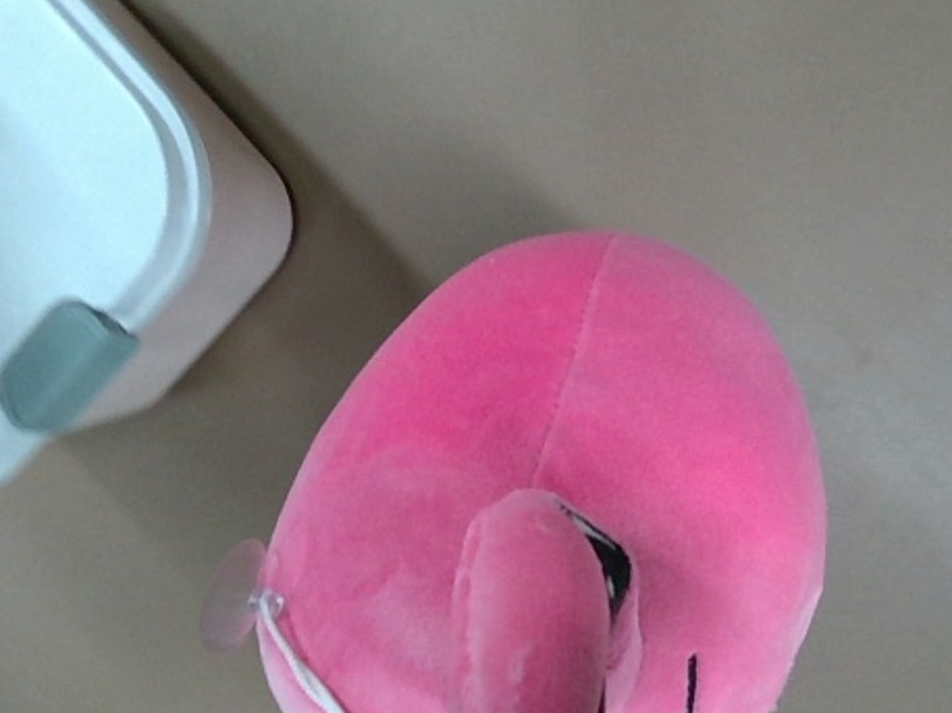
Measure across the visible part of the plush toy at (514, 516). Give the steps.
Physical span ≈ 12.8 cm
Edge pixels: (350, 390), (767, 710)
Span in pixels = √((767 − 350)² + (710 − 390)²) = 526 px
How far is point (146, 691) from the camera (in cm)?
54.4
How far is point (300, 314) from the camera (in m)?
0.496
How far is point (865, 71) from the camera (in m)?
0.434
